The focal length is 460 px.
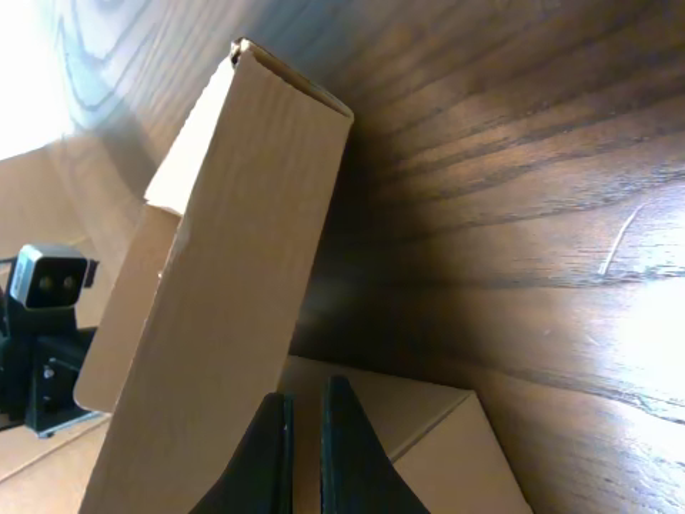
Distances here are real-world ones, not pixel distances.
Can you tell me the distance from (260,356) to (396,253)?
0.203ft

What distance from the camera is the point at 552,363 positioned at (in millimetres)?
126

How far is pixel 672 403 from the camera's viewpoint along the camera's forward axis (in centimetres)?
10.6

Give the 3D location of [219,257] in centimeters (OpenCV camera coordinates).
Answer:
(-3.0, 0.0, 11.0)

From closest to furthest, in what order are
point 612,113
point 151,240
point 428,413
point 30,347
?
point 612,113 → point 428,413 → point 151,240 → point 30,347

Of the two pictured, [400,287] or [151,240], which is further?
[151,240]

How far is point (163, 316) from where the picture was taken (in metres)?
0.103

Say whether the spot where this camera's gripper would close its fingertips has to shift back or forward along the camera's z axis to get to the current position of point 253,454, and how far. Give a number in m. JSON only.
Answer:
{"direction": "back", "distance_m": 0.031}

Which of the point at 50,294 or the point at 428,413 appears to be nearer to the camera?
the point at 428,413

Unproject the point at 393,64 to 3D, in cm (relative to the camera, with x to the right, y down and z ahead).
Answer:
(1.3, -5.0, 12.2)

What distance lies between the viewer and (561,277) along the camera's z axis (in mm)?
113

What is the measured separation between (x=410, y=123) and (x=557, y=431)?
95 millimetres

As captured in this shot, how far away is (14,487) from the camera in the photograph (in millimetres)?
898

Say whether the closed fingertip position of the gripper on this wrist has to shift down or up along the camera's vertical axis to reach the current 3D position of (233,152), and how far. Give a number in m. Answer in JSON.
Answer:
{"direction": "up", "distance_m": 0.061}

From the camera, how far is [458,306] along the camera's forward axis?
14.5cm

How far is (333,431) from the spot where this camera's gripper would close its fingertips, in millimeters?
25

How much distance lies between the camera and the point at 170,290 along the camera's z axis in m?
0.104

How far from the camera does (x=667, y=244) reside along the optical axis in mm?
93

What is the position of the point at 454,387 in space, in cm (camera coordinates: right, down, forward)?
(3.8, 4.5, 16.4)

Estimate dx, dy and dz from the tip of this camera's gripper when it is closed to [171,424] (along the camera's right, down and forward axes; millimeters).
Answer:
(-28, 4, 7)

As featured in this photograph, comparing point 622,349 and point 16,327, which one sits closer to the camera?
point 622,349

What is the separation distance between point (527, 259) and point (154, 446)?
0.320 ft

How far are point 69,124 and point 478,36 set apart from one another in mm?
592

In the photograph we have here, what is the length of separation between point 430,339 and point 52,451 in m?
1.091

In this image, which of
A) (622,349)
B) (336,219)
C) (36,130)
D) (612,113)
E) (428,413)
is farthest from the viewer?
(36,130)

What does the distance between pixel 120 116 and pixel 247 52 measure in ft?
0.934

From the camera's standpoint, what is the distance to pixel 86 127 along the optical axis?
1.545 ft
